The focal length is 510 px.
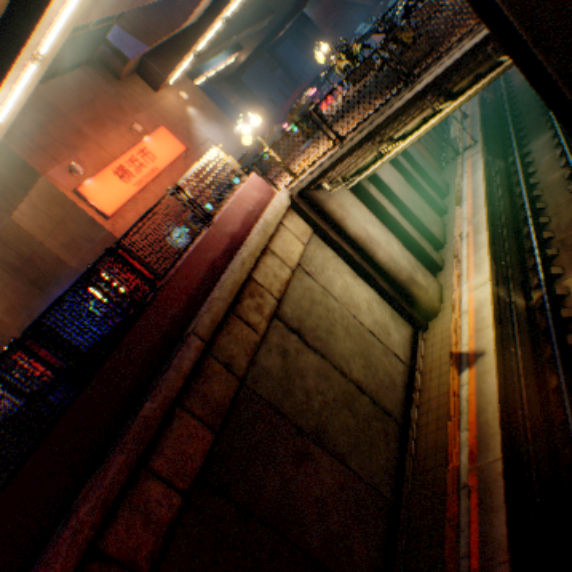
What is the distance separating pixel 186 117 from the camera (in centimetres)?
2694

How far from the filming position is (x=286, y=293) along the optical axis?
1279 centimetres

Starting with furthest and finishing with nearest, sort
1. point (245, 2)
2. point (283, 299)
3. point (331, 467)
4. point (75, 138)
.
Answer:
1. point (245, 2)
2. point (75, 138)
3. point (283, 299)
4. point (331, 467)

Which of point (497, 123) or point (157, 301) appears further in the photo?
point (497, 123)

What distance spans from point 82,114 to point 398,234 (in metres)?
14.6

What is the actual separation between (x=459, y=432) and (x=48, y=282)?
18589mm

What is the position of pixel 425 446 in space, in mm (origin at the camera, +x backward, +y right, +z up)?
(-12597, 3468, -3827)

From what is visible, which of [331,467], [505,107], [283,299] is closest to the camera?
[331,467]

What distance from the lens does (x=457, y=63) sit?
36.7ft

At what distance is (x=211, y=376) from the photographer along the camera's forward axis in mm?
10229

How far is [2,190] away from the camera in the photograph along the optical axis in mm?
21023

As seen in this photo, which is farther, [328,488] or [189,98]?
[189,98]

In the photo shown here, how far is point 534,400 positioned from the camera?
40.2ft

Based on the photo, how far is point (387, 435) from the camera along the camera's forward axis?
12815 millimetres

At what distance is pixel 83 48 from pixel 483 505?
24920 millimetres

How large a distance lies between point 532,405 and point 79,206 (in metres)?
17.1

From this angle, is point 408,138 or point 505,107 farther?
point 505,107

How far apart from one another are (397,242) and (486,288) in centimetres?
316

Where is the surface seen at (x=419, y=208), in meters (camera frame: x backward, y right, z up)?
(-18.78, 5.15, 3.00)

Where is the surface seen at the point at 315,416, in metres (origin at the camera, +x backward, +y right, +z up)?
(-11.56, 0.73, -2.76)

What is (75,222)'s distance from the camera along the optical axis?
68.8 feet

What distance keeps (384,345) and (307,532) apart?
5.74 meters

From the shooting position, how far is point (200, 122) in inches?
1085
